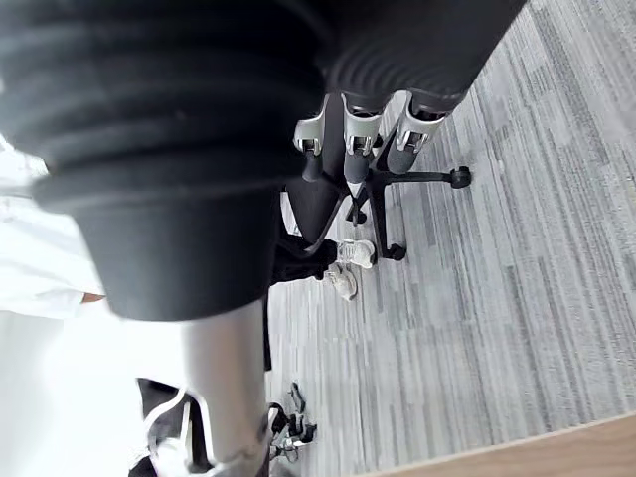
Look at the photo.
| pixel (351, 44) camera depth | 6.4 cm. |
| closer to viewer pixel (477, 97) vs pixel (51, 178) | Pixel (51, 178). |
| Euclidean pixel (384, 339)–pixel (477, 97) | 87.7 cm. |
